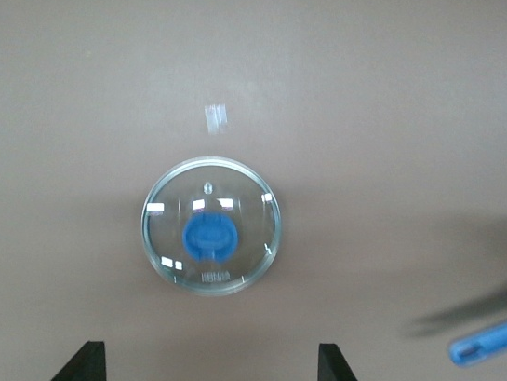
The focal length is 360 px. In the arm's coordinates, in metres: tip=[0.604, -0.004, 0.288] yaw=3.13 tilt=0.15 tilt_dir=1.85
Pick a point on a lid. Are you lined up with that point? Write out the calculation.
Lid: pixel (211, 218)
Where the gripper would land: (217, 220)
Offset right in the image ~ -0.007 m
Offset up in the image ~ 0.002 m
Image right, in the arm's axes = (cos(yaw), sin(yaw)) = (cos(3.13), sin(3.13)) = (-1.000, 0.012)
Image up, in the arm's axes = (-sin(yaw), cos(yaw)) = (-0.012, -1.000)
Move = offset right * image right + offset up * image up = -0.007 * (-1.000, 0.012) + 0.002 * (-0.012, -1.000) = (0.007, -0.002) m
Goal = tip + move = (0.604, -0.004) + (0.007, -0.002) = (0.611, -0.006) m
Distance to move = sqrt(0.007**2 + (-0.002)**2) = 0.007 m
Lined up (within 0.02 m)? 0.007 < 0.02, so yes
